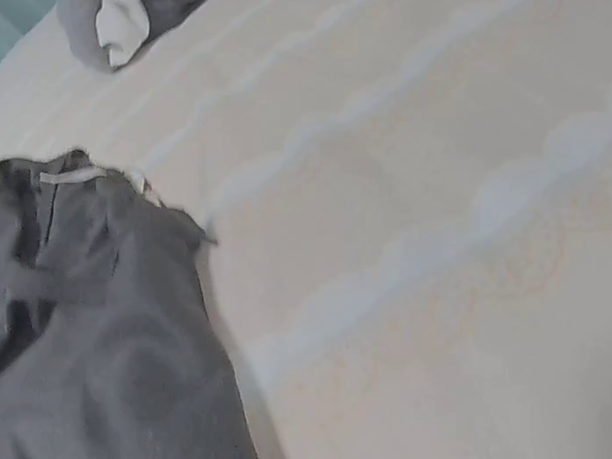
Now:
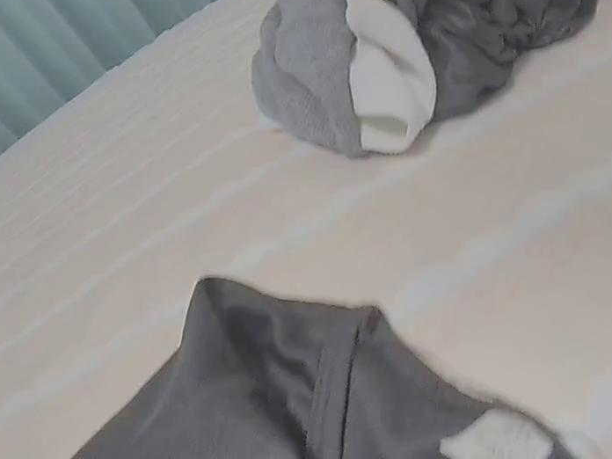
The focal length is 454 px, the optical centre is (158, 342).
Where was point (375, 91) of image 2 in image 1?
[106, 29]
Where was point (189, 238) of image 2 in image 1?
[25, 149]
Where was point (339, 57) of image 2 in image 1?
[88, 11]
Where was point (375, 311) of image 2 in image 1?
[80, 151]
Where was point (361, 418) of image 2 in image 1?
[56, 201]
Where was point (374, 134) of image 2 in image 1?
[115, 55]
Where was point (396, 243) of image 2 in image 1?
[106, 115]
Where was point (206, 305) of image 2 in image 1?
out of view
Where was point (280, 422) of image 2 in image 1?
[18, 211]
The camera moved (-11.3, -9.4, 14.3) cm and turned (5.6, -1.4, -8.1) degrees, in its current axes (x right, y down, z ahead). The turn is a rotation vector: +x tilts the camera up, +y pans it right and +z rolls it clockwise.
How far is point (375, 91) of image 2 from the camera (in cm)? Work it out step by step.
Match in image 1: (106, 29)
Lens distortion: too large to triangulate
Estimated depth ≈ 20.6 cm
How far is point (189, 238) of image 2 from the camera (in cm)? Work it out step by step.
Match in image 1: (25, 149)
Lens distortion: too large to triangulate
Estimated depth ≈ 28.5 cm
